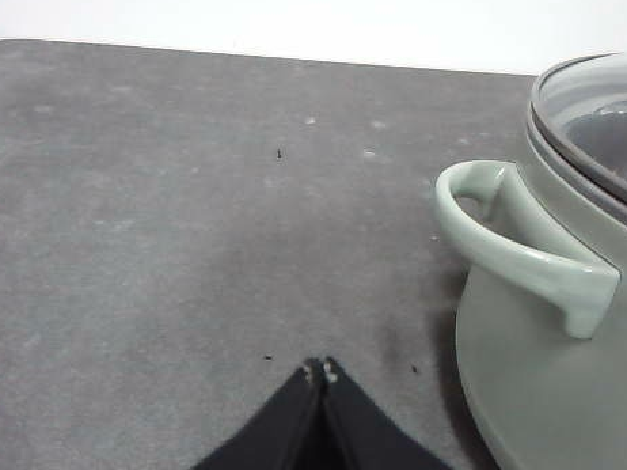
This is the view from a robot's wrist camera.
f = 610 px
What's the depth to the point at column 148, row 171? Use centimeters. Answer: 46.3
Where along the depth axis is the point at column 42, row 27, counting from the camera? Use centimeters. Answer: 73.0
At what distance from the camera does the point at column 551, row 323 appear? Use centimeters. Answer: 19.3
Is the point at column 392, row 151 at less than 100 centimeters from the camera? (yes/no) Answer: Yes.
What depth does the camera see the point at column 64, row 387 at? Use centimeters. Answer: 27.6
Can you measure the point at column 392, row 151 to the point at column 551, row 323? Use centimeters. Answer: 35.4
